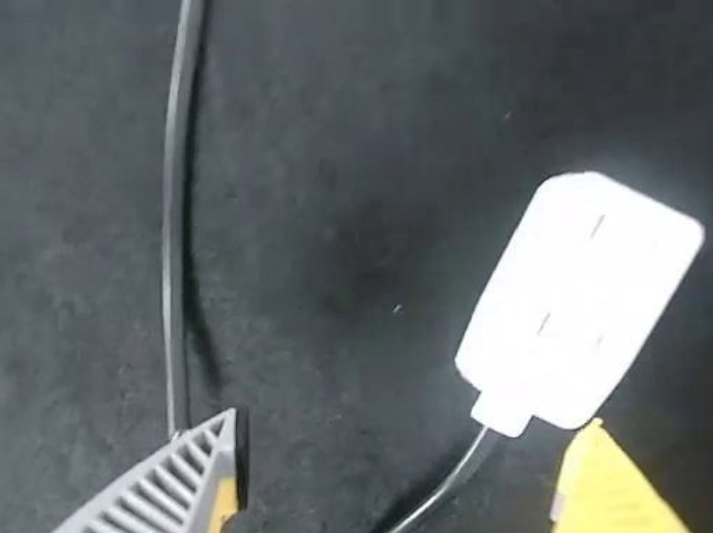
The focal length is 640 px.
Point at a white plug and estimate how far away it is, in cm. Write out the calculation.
Location: (593, 264)
Edge pixels: (504, 433), (633, 190)
Size in the image = √((633 − 504)² + (433 − 190)²) = 275 px
Real size ≈ 5.8 cm
Distance = focal length × real size / size in the image = 640 × 5.8 / 275 = 13.5 cm
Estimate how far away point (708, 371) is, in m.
0.152
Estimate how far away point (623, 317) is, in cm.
13.1
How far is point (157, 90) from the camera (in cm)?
14.7
